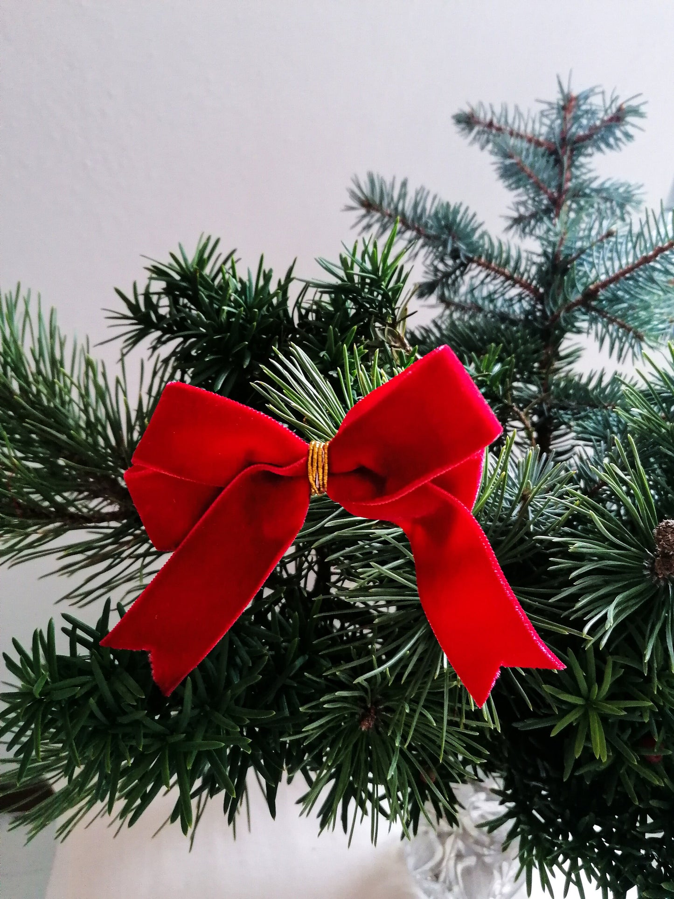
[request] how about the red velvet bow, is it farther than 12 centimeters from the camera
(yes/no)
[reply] yes
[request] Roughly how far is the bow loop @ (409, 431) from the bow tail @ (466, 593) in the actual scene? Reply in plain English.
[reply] I get 4.1 centimeters.
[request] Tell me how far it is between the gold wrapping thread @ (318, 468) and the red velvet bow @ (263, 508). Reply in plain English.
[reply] It's about 1.8 centimeters.
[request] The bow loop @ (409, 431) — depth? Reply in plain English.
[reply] It's about 21.9 centimeters away.
